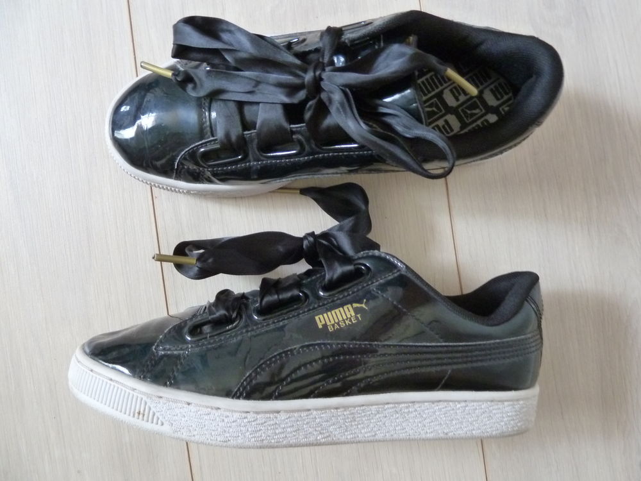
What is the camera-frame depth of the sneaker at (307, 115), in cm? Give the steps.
Opposite edges: (109, 109), (556, 98)
Real size parallel to the image plane ~ 25.2 cm
Size in pixels = sqrt((556 - 109)**2 + (109 - 98)**2) = 447 px
Focal length ~ 460 px
Depth = focal length * real size / size in pixels = 460 * 25.2 / 447 = 25.9 cm
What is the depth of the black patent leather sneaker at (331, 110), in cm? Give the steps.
Opposite edges: (112, 110), (557, 98)
Real size parallel to the image plane ~ 25.1 cm
Size in pixels = sqrt((557 - 112)**2 + (110 - 98)**2) = 445 px
Depth = focal length * real size / size in pixels = 460 * 25.1 / 445 = 25.9 cm
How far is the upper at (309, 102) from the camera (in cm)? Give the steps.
Opposite edges: (112, 107), (559, 96)
Real size parallel to the image plane ~ 25.3 cm
Size in pixels = sqrt((559 - 112)**2 + (107 - 96)**2) = 447 px
Depth = focal length * real size / size in pixels = 460 * 25.3 / 447 = 26.0 cm
